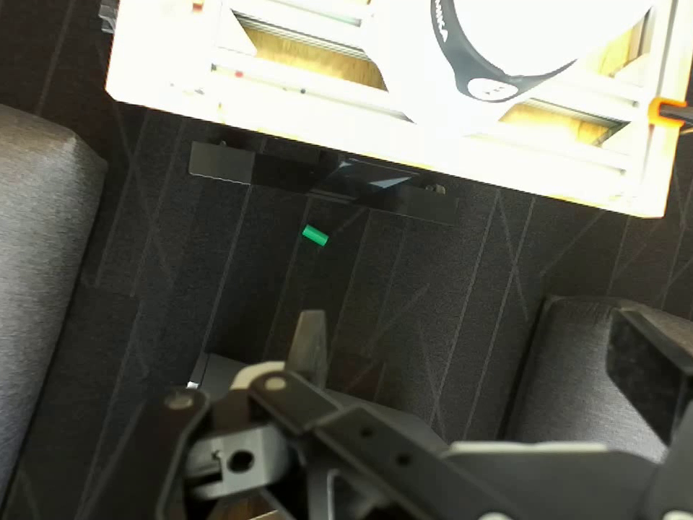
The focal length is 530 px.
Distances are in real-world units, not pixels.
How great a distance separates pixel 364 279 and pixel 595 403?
2.042ft

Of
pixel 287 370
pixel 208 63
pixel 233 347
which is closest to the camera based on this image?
pixel 287 370

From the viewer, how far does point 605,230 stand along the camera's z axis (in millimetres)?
1518

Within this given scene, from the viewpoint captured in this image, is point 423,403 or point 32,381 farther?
point 423,403

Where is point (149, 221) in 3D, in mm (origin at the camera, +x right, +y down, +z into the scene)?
(-456, -90, 1255)

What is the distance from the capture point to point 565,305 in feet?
4.518

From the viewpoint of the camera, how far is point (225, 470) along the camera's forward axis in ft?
0.375

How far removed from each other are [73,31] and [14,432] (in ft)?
2.810

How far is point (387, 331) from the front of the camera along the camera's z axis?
1402 millimetres

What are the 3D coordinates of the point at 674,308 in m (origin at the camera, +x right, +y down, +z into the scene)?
(1.014, 0.151, 1.592)

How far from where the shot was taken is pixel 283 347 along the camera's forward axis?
133.7 centimetres

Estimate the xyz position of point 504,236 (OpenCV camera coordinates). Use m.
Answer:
(0.438, -0.065, 1.450)

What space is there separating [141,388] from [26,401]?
0.251 m

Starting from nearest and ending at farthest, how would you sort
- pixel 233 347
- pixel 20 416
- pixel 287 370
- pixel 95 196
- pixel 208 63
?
1. pixel 287 370
2. pixel 208 63
3. pixel 20 416
4. pixel 95 196
5. pixel 233 347

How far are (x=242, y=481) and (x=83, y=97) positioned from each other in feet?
4.282

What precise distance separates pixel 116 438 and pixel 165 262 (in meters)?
0.431

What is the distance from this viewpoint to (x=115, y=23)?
0.480 meters

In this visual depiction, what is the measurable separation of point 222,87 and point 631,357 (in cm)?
44.6

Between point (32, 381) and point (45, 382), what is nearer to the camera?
point (32, 381)

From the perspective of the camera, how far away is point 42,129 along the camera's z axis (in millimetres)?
895

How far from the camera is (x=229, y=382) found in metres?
1.132

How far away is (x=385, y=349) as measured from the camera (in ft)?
4.610

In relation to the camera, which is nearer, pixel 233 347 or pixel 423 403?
pixel 233 347
